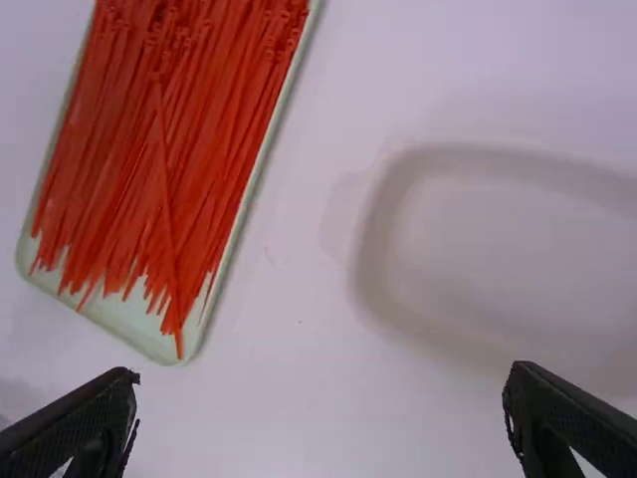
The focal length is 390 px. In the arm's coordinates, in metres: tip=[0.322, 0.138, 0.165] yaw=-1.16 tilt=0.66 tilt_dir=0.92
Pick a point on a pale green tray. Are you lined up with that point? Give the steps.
Pale green tray: pixel (129, 324)
Where the gripper would land if it went straight down: (422, 321)
Offset right in the image ~ -0.276 m
Offset up in the image ~ -0.007 m
Image right, in the arm's axes = (cos(yaw), sin(yaw)) = (cos(-1.16), sin(-1.16)) = (0.399, -0.917)
Image up, in the arm's axes = (-sin(yaw), cos(yaw)) = (0.917, 0.399)
Move = offset right * image right + offset up * image up = -0.276 * (0.399, -0.917) + (-0.007) * (0.917, 0.399) = (-0.117, 0.250) m
Target = tip + move = (0.322, 0.138) + (-0.117, 0.250) = (0.205, 0.388) m
Length of the move = sqrt((-0.117)**2 + 0.250**2) = 0.276 m
Lined up (within 0.02 m)? 0.276 >= 0.02, so no
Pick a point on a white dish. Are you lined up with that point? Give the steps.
White dish: pixel (488, 249)
Where the gripper would land if it went straight down: (422, 321)
Offset right in the image ~ 0.046 m
Offset up in the image ~ 0.050 m
Image right, in the arm's axes = (cos(yaw), sin(yaw)) = (cos(-1.16), sin(-1.16)) = (0.399, -0.917)
Image up, in the arm's axes = (-sin(yaw), cos(yaw)) = (0.917, 0.399)
Move = offset right * image right + offset up * image up = 0.046 * (0.399, -0.917) + 0.050 * (0.917, 0.399) = (0.064, -0.022) m
Target = tip + move = (0.322, 0.138) + (0.064, -0.022) = (0.386, 0.116) m
Length of the move = sqrt(0.064**2 + (-0.022)**2) = 0.068 m
Lined up (within 0.02 m)? 0.068 >= 0.02, so no
